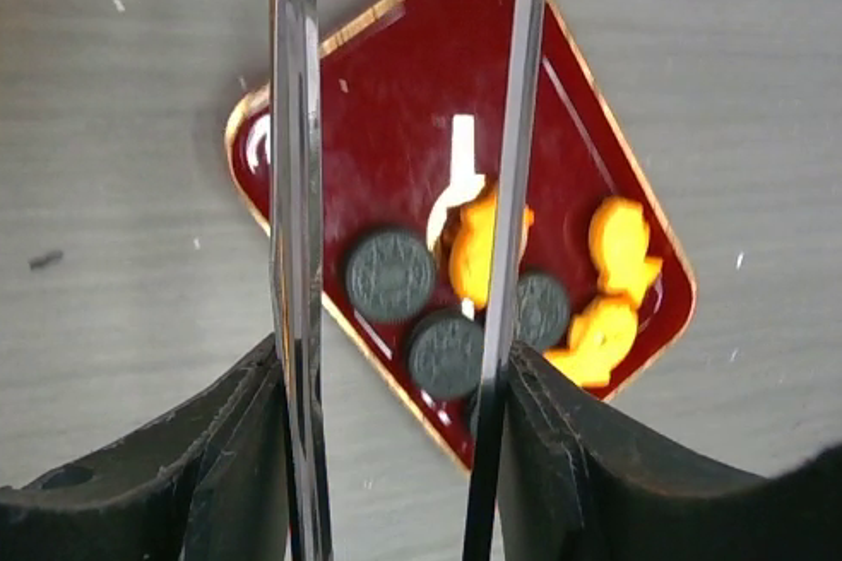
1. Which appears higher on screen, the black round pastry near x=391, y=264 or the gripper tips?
The black round pastry near x=391, y=264.
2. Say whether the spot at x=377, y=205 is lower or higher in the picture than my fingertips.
Higher.
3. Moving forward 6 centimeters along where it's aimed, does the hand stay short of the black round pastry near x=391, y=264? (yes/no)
Yes.
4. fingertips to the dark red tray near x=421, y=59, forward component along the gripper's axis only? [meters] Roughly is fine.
0.19 meters.
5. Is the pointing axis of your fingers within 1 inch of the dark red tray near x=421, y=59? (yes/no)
No.
